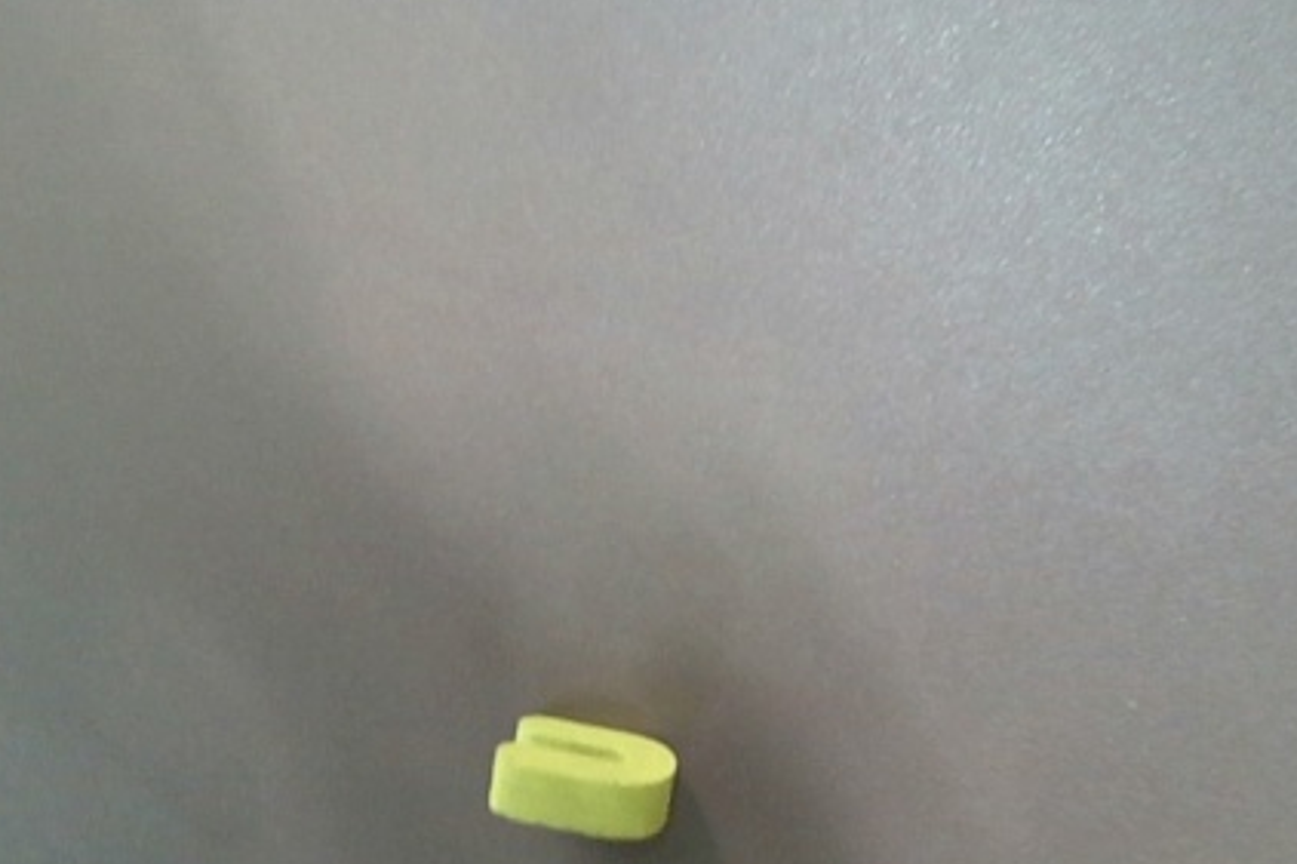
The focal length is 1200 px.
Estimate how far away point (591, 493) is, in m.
0.17
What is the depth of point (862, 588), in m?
0.17
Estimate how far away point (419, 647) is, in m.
0.18
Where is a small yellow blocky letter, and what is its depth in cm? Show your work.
Pixel: (573, 779)
Edge pixels: (495, 761), (672, 797)
Span in the image = √((672 − 495)² + (797 − 761)²) = 181 px
Actual span ≈ 2.4 cm
Depth = focal length × actual span ÷ span in the image = 1200 × 2.4 ÷ 181 = 15.9 cm
